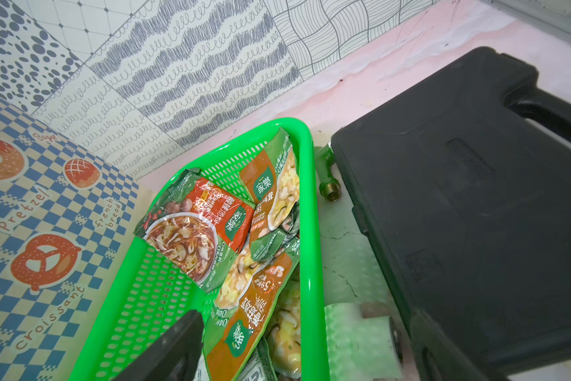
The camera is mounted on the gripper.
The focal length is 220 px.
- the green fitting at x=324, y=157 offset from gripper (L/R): 2.9 centimeters to the right
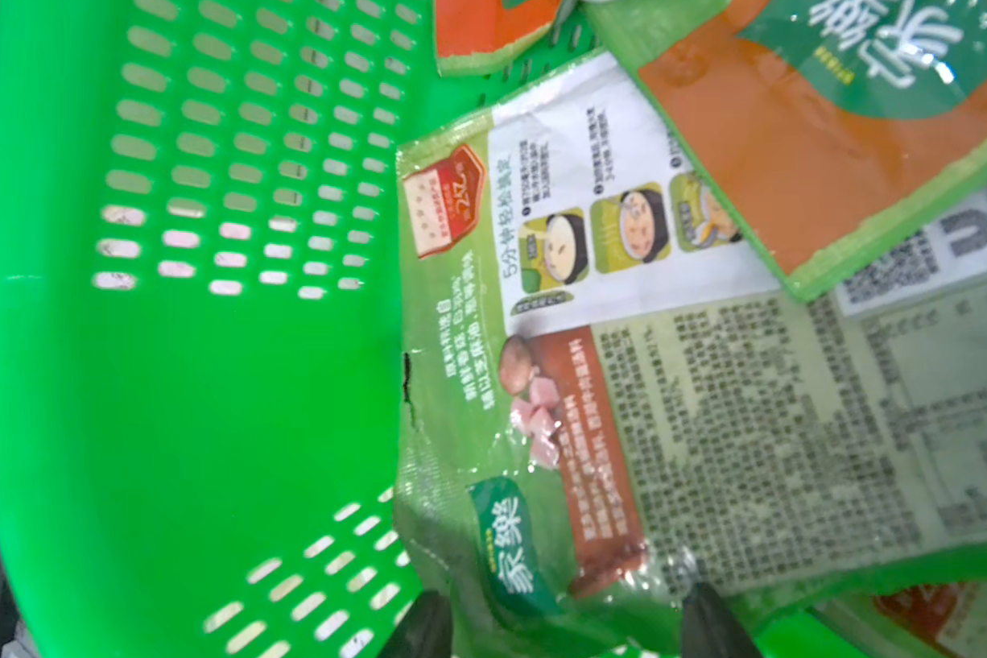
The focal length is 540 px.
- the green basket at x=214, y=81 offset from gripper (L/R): 8.1 centimeters to the left
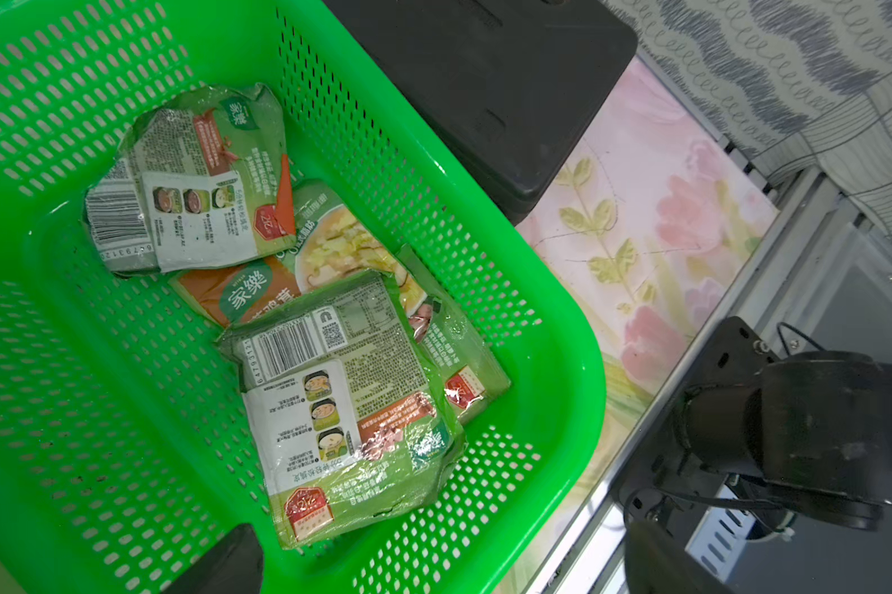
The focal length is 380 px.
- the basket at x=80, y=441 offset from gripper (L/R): 19.0 centimeters to the left
